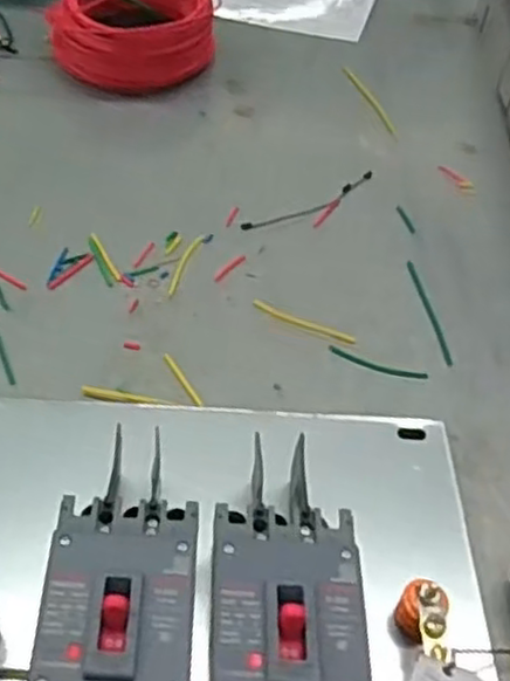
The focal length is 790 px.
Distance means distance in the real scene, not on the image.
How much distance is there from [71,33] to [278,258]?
14.25 inches

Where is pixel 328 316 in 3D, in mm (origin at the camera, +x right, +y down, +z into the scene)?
(58, -20, 637)

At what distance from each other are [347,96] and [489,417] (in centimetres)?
42.5

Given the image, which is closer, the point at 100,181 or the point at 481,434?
the point at 481,434

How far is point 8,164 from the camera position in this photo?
28.99 inches

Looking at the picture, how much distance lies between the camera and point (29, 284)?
25.06 inches

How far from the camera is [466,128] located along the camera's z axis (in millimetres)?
822

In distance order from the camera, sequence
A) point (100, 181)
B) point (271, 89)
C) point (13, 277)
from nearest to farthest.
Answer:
point (13, 277)
point (100, 181)
point (271, 89)

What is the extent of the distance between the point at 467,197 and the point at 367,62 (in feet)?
0.836

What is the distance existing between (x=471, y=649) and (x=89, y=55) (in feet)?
2.190

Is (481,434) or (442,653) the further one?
(481,434)

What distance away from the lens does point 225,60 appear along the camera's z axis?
89.6 cm

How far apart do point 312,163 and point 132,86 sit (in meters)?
0.229

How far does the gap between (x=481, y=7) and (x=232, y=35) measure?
31.5 cm

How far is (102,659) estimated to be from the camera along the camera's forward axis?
372 mm

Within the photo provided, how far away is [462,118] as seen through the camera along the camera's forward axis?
32.81 inches

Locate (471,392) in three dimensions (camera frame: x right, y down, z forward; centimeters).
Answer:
(15.8, 3.7, 59.3)

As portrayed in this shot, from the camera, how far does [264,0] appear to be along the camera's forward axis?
3.234 feet

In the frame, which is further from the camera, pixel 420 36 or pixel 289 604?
pixel 420 36

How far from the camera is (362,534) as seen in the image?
0.501 metres

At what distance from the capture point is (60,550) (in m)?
0.405

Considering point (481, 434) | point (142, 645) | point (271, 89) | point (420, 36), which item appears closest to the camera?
point (142, 645)

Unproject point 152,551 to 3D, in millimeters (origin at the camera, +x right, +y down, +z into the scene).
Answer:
(-53, 109, 415)
